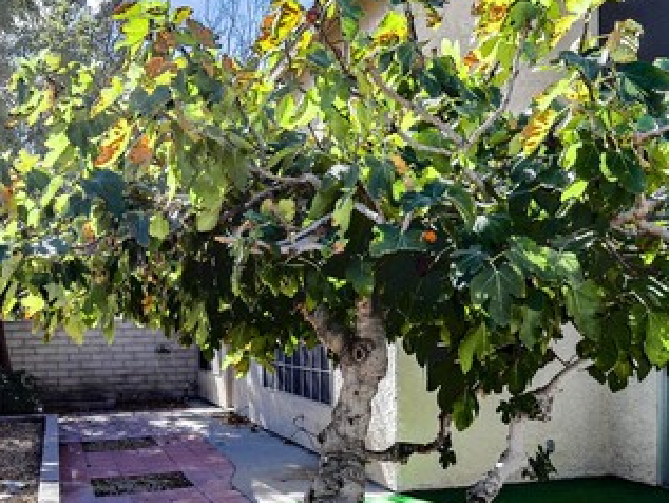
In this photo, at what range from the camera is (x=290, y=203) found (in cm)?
351

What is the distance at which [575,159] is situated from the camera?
8.77ft

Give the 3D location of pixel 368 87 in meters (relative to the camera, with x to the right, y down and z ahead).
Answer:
(0.14, -0.70, 3.31)

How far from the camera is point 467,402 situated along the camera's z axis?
3357 mm

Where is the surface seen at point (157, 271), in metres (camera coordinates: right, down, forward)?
(-0.95, 0.11, 4.07)

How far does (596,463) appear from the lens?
949cm

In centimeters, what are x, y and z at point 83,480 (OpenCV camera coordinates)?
(-319, 291, 946)

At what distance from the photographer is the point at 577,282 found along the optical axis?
7.63 ft

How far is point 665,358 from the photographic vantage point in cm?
319

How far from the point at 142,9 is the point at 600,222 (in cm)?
189

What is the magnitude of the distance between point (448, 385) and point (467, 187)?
2.81 ft

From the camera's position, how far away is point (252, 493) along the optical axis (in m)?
8.59

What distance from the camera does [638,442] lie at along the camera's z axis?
916 centimetres

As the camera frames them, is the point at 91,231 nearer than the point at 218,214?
No

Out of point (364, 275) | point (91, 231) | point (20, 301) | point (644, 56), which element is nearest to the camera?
point (364, 275)

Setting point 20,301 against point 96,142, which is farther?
point 20,301

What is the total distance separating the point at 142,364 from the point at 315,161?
1544 centimetres

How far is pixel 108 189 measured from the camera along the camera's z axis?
2.81 metres

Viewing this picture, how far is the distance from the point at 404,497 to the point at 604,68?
6.34m

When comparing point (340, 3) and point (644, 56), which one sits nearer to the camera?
point (340, 3)

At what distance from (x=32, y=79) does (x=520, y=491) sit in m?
7.02

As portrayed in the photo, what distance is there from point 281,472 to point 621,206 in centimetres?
779

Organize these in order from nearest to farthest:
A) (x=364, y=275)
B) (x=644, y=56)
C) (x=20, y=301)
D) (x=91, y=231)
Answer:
1. (x=364, y=275)
2. (x=91, y=231)
3. (x=20, y=301)
4. (x=644, y=56)
